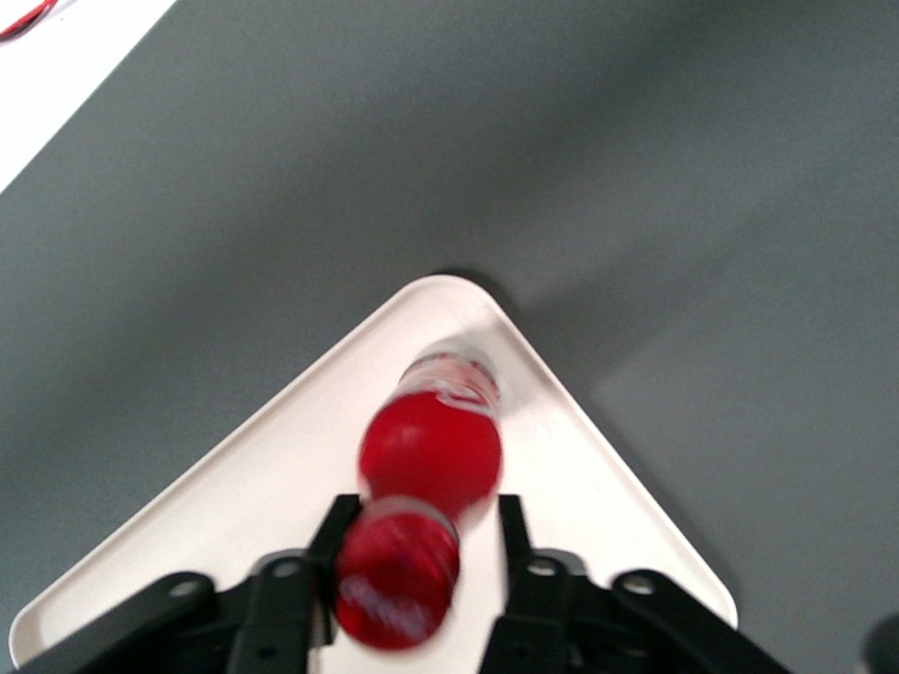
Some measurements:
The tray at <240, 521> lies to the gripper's left.
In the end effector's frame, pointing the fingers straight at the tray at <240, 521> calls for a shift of 120 mm to the left and 78 mm down.
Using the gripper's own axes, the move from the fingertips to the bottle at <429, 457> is 2 mm to the right, 18 mm up and 6 mm forward.
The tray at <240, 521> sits 322 mm from the camera.
